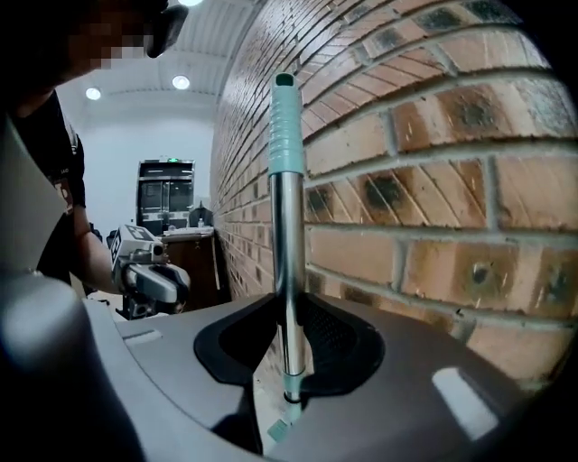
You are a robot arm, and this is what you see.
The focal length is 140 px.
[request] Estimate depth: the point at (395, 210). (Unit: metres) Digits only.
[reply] 0.097
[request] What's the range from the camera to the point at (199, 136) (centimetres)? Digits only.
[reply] 372.6
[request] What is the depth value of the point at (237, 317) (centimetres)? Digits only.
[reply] 6.3
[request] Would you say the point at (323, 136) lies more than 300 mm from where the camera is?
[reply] No.
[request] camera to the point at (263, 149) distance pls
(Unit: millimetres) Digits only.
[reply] 306
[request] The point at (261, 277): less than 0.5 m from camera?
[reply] Yes.
